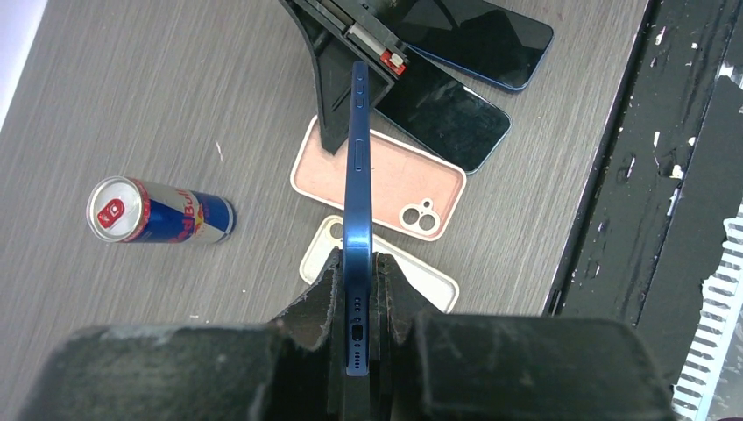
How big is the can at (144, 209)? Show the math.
Real span ≈ 13.1 cm
Opposite edges: (87, 209), (233, 210)
Apparent span = √((233 - 87)² + (210 - 209)²) = 146 px
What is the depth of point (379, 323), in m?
0.084
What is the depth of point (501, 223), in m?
0.357
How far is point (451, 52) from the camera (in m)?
0.374
